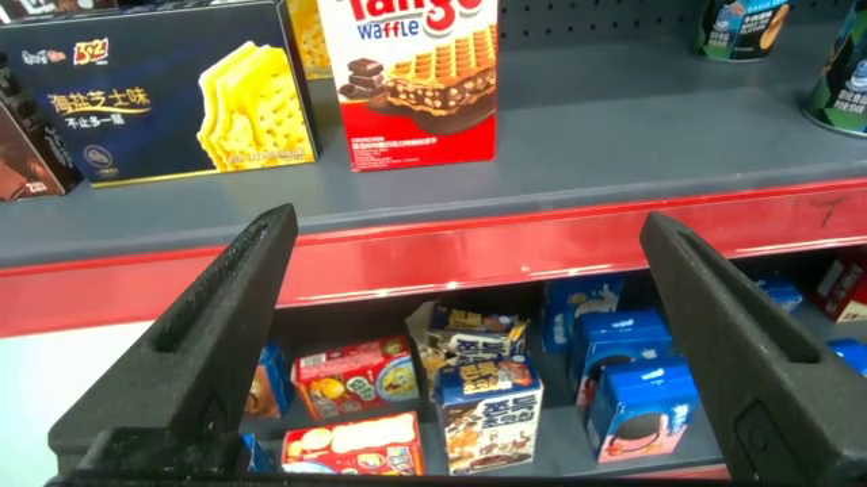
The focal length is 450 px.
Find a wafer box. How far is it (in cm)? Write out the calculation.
Position in the image: (416, 75)
Endpoints: (335, 85), (497, 85)
Size in pixels = 497 - 335 = 162 px
Physical size ~ 9.6 cm
Distance from the camera = focal length * physical size / size in pixels = 450 * 9.6 / 162 = 26.7 cm
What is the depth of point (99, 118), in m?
0.280
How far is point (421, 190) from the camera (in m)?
0.278
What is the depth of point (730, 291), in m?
0.096
